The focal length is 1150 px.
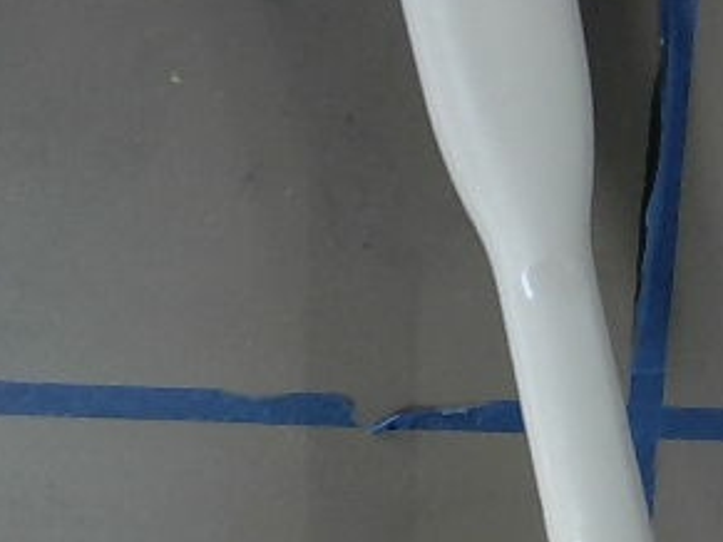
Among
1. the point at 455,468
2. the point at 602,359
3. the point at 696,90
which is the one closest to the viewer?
the point at 602,359

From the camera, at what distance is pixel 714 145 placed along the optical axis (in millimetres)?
310

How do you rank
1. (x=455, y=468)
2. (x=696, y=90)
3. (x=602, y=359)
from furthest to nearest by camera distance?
(x=455, y=468) > (x=696, y=90) > (x=602, y=359)

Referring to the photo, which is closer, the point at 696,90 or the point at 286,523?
the point at 696,90

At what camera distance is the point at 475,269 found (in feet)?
1.05

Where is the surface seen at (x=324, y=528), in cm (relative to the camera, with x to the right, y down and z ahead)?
(-1.1, 7.5, 33.6)

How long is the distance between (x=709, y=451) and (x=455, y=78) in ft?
0.46

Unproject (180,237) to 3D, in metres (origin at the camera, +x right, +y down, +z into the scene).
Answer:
(-0.050, -0.009, 0.322)

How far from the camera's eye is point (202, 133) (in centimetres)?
31.6

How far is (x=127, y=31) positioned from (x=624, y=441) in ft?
0.55

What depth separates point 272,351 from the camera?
327mm

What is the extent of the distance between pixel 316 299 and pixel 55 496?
0.316 feet

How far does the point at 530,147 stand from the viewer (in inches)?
10.28

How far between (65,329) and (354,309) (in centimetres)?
8.1

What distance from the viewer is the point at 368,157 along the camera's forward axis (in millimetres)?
316

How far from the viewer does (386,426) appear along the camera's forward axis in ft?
1.08

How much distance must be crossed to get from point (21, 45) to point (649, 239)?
17.7 cm

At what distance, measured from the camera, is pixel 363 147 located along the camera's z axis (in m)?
0.32

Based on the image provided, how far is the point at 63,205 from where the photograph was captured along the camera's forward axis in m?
0.32

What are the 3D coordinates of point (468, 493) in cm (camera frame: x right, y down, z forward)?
(3.1, 6.5, 33.2)

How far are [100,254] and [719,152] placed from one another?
0.563 ft

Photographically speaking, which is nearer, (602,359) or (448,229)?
(602,359)
